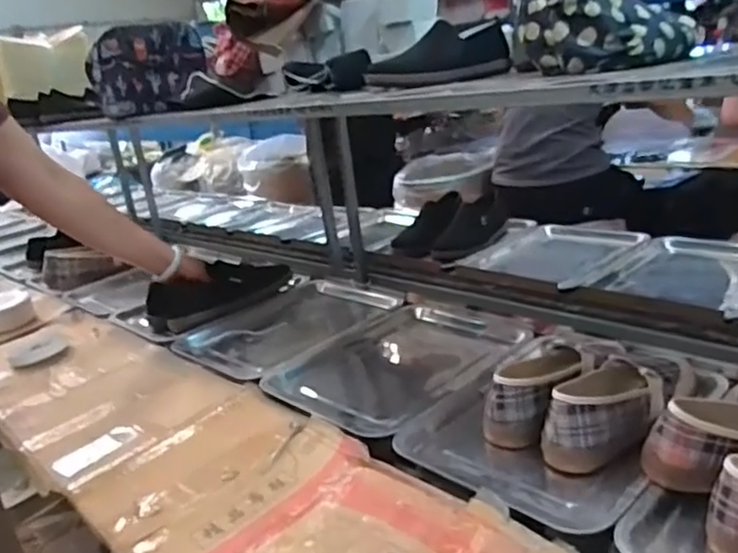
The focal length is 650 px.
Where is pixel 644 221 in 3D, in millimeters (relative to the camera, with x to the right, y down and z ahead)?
(1141, -228, 2679)

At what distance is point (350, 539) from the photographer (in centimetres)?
64.8

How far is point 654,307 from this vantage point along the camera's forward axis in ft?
3.533

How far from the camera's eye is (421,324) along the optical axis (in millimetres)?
1135

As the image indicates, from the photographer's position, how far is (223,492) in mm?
752

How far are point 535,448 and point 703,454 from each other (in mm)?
186

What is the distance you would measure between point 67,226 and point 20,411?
1.054ft

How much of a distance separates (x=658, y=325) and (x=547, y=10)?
0.521 metres

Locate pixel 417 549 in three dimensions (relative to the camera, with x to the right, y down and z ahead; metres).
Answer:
(0.045, 0.257, 0.611)

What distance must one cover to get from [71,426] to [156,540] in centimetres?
34.3

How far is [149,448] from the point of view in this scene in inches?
34.23

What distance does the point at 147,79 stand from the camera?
147.1cm

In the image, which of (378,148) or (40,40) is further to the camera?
(378,148)

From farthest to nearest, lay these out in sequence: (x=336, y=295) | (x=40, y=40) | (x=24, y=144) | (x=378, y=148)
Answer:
(x=378, y=148), (x=40, y=40), (x=336, y=295), (x=24, y=144)

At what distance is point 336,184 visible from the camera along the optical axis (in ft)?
4.722

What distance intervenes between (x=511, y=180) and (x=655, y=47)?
147.8cm

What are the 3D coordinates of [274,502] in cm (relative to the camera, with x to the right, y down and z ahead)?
(-10.5, 25.3, 72.6)

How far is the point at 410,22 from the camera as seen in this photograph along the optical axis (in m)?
1.281

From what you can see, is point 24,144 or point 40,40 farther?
point 40,40

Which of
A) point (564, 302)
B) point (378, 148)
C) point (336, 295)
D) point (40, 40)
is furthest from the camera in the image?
point (378, 148)

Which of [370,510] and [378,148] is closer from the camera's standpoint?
[370,510]

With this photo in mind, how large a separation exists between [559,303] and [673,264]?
0.281 meters

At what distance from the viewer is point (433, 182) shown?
244.1 cm
